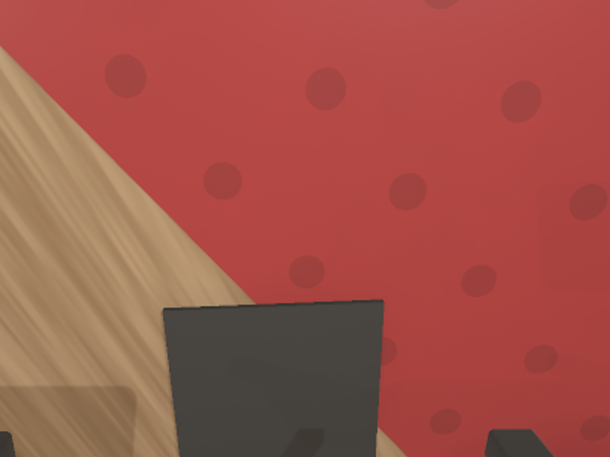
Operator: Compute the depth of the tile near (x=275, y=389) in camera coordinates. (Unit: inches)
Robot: ~7.0 in
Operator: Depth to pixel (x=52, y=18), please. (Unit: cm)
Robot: ~13.1 cm
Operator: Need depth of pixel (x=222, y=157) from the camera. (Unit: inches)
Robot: ~5.9 in
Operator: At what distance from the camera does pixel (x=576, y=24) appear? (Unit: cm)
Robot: ~15.1 cm
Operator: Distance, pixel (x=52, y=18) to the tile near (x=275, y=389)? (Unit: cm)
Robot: ~15.3 cm
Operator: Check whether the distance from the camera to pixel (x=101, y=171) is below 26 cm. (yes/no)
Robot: Yes
